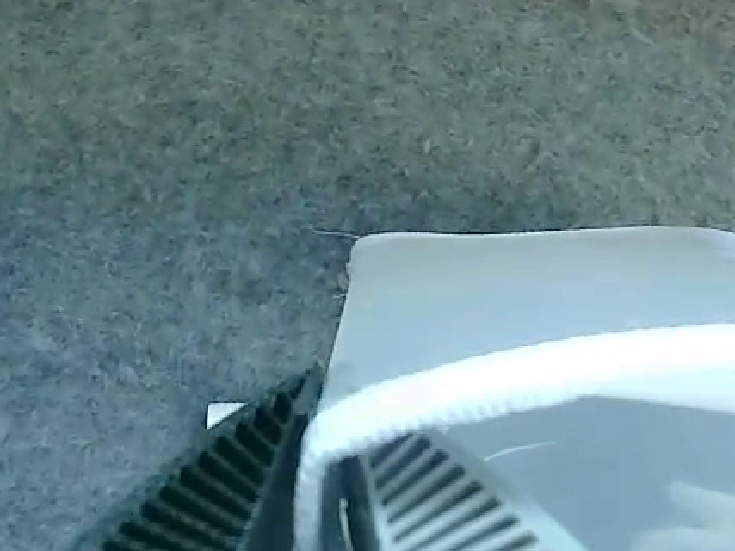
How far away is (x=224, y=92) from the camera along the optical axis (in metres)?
0.290

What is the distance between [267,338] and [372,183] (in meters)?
0.071

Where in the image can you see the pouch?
[623,312]

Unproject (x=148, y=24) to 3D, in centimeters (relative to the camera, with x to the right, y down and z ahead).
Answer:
(-8.3, -9.5, 29.2)

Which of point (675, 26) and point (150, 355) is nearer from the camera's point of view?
point (150, 355)

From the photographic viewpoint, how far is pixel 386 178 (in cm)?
29.1

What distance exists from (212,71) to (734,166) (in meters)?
0.212

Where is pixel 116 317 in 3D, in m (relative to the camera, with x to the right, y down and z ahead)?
(-0.084, 0.014, 0.259)

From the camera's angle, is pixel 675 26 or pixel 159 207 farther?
pixel 675 26

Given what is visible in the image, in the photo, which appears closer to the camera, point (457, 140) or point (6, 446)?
point (6, 446)

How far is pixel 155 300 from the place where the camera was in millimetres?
262

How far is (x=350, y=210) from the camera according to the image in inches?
11.21

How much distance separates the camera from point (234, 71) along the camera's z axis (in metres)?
0.293

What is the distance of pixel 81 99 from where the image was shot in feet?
0.915

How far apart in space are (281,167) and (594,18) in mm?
152

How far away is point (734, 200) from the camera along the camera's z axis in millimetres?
316

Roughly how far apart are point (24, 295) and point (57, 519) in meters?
0.073

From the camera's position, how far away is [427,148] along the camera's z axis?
0.298 meters
